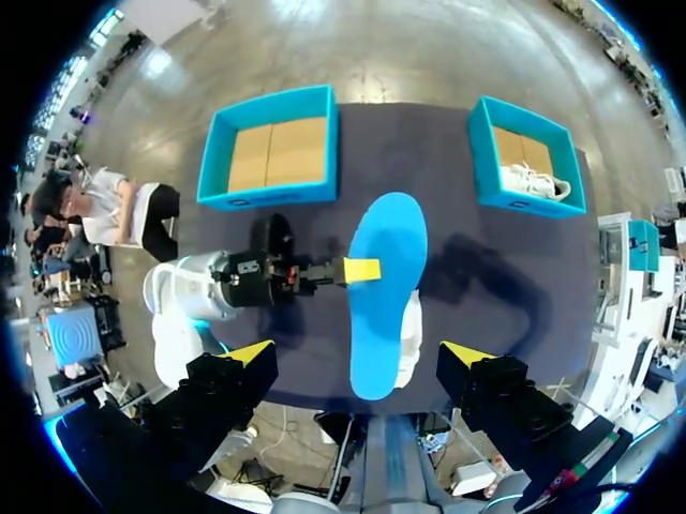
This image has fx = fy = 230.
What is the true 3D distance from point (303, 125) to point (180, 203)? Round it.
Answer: 0.54 m
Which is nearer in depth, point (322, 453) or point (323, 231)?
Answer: Point (323, 231)
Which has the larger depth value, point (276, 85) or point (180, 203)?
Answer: Point (276, 85)
